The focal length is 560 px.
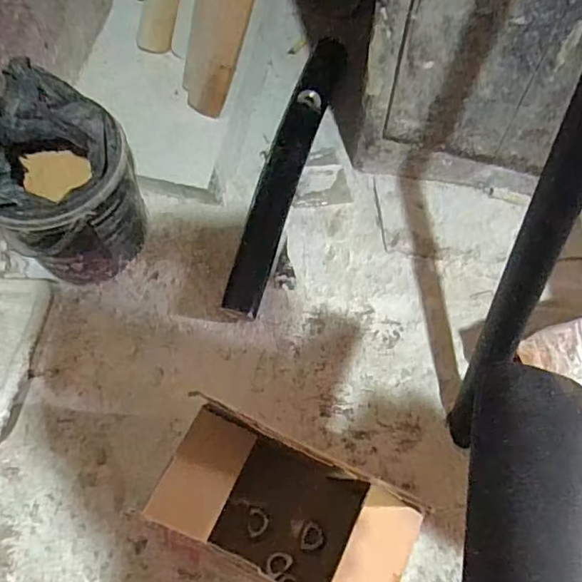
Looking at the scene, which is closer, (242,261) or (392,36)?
(392,36)

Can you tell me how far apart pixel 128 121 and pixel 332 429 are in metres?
0.363

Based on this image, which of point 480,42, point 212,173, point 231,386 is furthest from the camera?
point 212,173

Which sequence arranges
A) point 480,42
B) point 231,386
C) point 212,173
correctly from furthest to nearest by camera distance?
point 212,173 → point 231,386 → point 480,42

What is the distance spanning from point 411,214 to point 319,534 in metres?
0.302

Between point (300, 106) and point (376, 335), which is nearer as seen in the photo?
point (376, 335)

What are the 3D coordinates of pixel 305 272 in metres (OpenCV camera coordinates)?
(0.014, -0.017, 0.522)

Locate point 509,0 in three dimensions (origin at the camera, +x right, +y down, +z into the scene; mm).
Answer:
(146, -194, 371)

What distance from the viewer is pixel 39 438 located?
455 mm

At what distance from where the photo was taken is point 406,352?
0.490 meters

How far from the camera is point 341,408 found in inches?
18.47

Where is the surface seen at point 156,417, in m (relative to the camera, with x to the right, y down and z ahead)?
(-0.112, 0.105, 0.462)

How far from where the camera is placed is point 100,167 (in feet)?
1.356

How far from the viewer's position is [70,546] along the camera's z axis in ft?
1.383

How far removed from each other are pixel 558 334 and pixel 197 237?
1.067 feet

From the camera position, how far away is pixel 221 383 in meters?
0.475

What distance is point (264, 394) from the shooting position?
1.550 feet

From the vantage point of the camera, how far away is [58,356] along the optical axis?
0.487 metres

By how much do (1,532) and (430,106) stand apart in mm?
479

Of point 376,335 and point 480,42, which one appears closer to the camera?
point 480,42

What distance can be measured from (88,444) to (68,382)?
58 mm

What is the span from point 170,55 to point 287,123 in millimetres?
153

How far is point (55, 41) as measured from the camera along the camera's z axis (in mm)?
550
